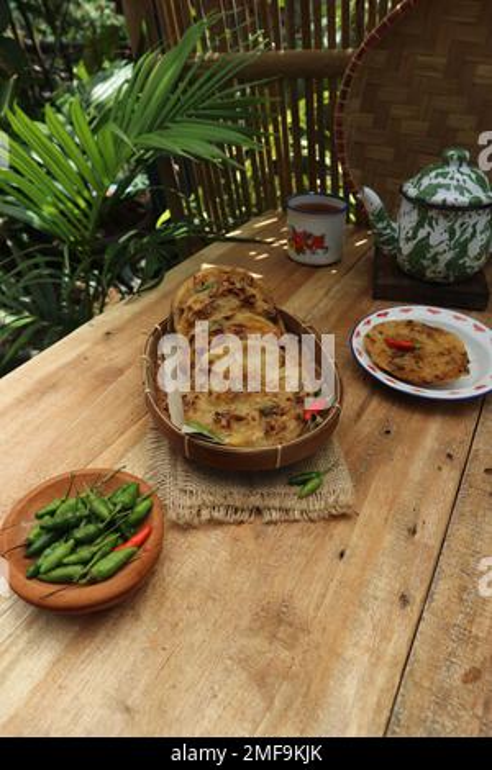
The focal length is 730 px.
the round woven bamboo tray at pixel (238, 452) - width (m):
0.161
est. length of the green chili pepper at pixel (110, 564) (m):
0.041
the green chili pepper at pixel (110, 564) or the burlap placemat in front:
green chili pepper
